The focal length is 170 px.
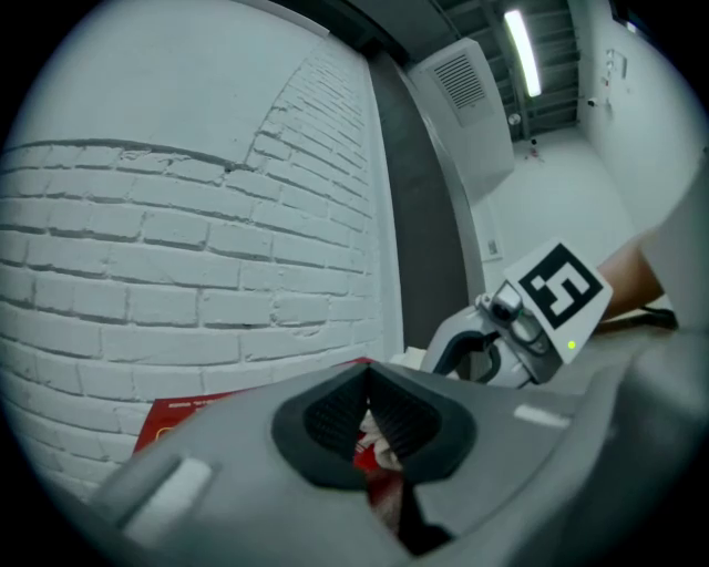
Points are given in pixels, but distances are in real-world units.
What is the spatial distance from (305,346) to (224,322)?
159 millimetres

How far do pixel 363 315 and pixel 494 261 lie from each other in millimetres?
2644

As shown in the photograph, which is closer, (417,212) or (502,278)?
(417,212)

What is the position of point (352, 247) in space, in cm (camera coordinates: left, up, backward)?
(1.9, 9.3, -44.9)

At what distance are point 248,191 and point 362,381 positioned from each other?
1.235 ft

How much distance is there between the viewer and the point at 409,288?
0.48m

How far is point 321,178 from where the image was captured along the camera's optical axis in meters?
0.40

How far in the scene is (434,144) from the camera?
0.46m

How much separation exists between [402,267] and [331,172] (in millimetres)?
355

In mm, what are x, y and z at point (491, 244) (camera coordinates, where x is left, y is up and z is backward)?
(-2011, 574, -2143)

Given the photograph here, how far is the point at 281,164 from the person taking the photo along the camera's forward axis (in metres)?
0.33

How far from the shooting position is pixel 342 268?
415 millimetres

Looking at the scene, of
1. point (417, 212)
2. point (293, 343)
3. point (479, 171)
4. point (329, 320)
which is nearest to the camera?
point (293, 343)

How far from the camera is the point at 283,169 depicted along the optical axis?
328 millimetres

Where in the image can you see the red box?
(182,419)

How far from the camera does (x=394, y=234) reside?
53.2 centimetres

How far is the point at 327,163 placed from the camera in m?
0.42

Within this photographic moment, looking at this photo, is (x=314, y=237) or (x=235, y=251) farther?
(x=314, y=237)
